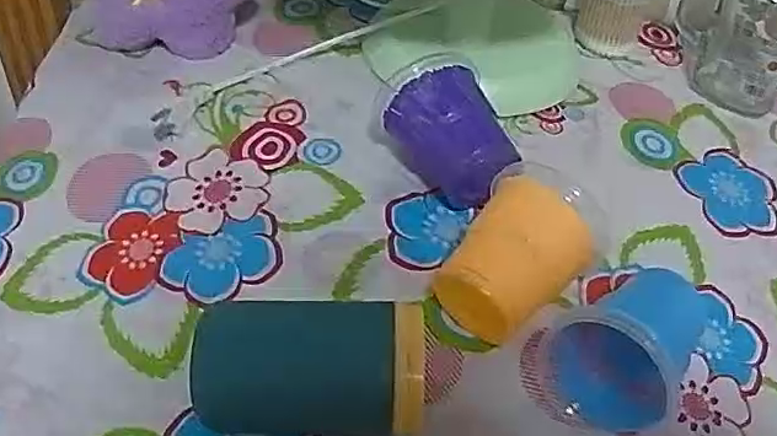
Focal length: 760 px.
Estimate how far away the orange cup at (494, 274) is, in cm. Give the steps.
Actual span ~ 9.0 cm
Edge pixels: (452, 319), (567, 199)
Apparent span = sqrt((567 - 452)**2 + (319 - 199)**2) = 166 px
Depth = focal length * actual span / apparent span = 760 * 9.0 / 166 = 41.2 cm
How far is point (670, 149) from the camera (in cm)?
52.6
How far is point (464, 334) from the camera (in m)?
0.42
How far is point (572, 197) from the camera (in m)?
0.49
